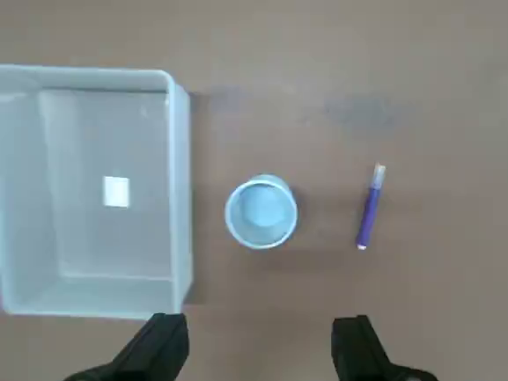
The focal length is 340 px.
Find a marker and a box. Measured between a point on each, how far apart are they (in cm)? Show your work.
Marker: at (370, 212), depth ≈ 51.7 cm
Box: at (180, 176), depth ≈ 45.4 cm
Offset in the image plane ≈ 27.2 cm
Depth offset = 51.7 - 45.4 = 6.3 cm
Straight-line distance = √(offset in the image plane² + depth offset²) = √(27.2² + 6.3²) = 27.9 cm
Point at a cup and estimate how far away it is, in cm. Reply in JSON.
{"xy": [261, 214], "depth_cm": 51.7}
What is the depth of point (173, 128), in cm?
41.2
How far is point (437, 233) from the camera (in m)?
0.534
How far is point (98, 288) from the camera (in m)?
0.534
